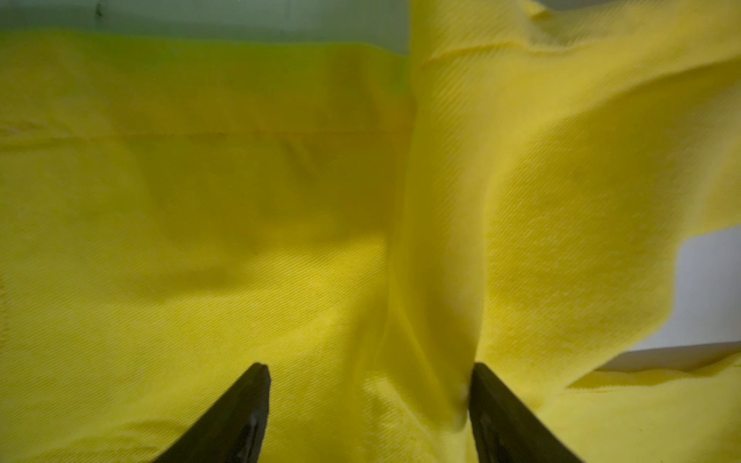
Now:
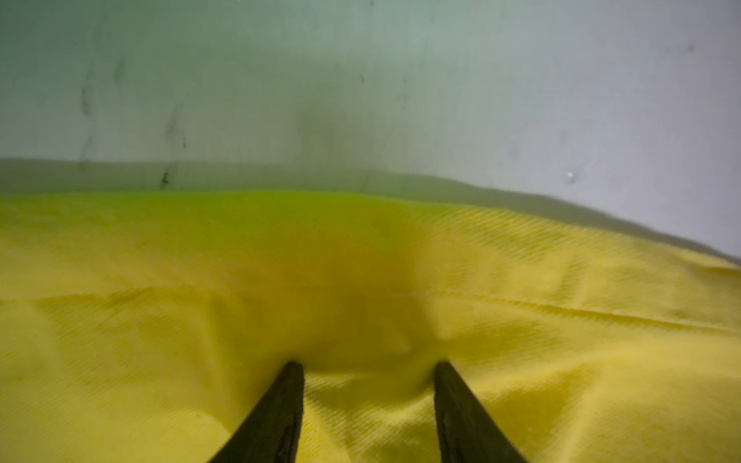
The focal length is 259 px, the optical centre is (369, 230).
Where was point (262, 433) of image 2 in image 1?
on the gripper
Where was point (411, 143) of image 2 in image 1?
out of view
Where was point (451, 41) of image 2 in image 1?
out of view
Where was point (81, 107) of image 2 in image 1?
out of view
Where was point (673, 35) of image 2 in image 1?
out of view
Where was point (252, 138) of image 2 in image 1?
out of view
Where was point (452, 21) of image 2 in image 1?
out of view
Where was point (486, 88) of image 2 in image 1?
out of view
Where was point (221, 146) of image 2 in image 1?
out of view
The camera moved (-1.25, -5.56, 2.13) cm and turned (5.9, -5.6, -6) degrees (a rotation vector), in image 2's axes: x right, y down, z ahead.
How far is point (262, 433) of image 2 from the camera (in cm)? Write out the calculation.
In image 1: it moves with the camera, so can't triangulate
Depth by eye: about 6.3 cm
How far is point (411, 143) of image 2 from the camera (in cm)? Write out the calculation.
In image 1: out of view, so can't triangulate
Depth by eye: about 8.1 cm
